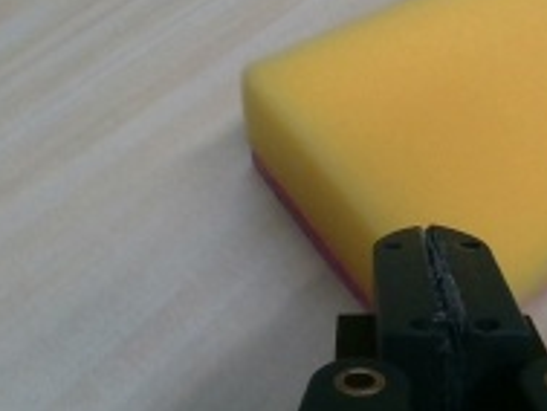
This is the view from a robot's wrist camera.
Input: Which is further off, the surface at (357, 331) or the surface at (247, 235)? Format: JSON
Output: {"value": "surface at (247, 235)"}
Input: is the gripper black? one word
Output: Yes
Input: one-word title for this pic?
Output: Gripper
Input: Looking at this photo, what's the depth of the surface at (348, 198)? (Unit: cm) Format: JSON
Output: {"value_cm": 10.3}
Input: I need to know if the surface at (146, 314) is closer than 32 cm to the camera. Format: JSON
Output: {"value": true}
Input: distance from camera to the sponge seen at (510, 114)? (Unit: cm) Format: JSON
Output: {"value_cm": 11.4}
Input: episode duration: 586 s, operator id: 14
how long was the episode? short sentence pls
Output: The episode lasted 586 s.
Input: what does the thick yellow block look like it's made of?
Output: It looks like soft foam.
